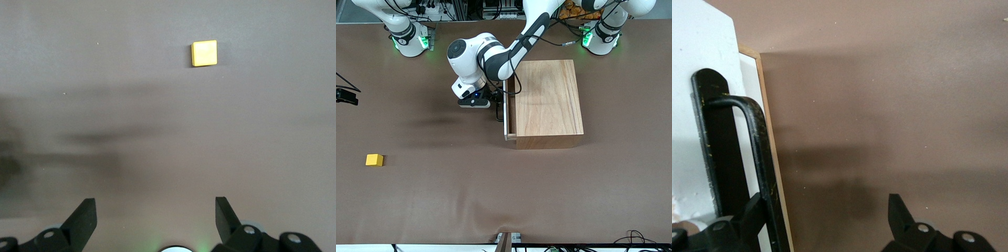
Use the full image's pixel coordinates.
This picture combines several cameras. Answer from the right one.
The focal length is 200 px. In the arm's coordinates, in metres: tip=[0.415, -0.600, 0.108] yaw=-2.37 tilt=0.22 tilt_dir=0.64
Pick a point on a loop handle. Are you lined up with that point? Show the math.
Loop handle: at (759, 158)
Going straight down, the gripper lands at: (852, 168)
Offset right in the image ≈ -0.035 m
Offset up in the image ≈ 0.045 m
Image right, in the arm's axes = (cos(yaw), sin(yaw)) = (cos(-2.37), sin(-2.37)) = (-0.717, -0.697)
Image up, in the arm's axes = (-sin(yaw), cos(yaw)) = (0.697, -0.717)
Move = offset right · image right + offset up · image up = -0.035 · (-0.717, -0.697) + 0.045 · (0.697, -0.717) = (0.056, -0.008) m
Goal = tip + move = (0.415, -0.600) + (0.056, -0.008) = (0.471, -0.608) m
Length of the move = √(0.056² + (-0.008)²) = 0.057 m
Lined up (within 0.02 m)? 0.057 ≥ 0.02, so no
